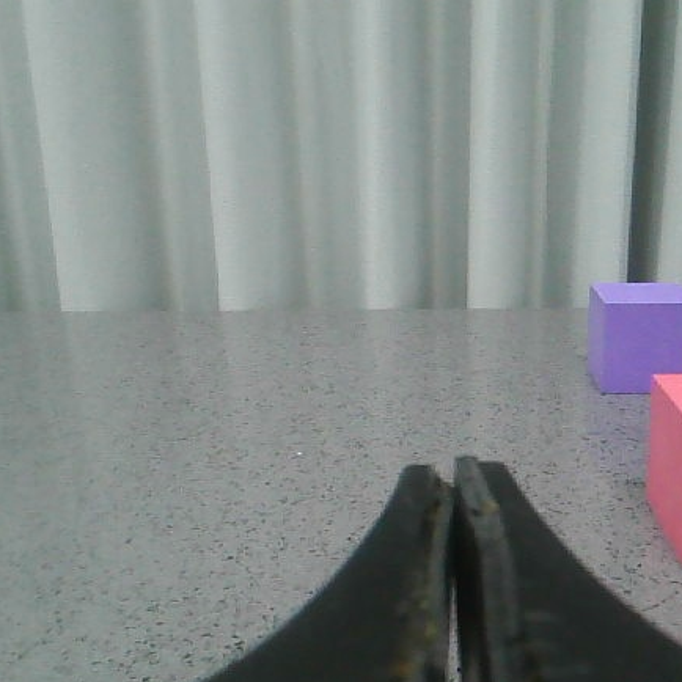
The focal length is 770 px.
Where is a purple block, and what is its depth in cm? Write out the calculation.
Pixel: (646, 326)
Endpoints: (645, 283), (645, 392)
Apparent size = 392 - 283 = 109 px
True size ≈ 7.4 cm
Depth = focal length * true size / apparent size = 770 * 7.4 / 109 = 52.3 cm
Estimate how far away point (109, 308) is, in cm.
72.8
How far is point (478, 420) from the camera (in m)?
0.455
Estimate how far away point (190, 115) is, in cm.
69.8
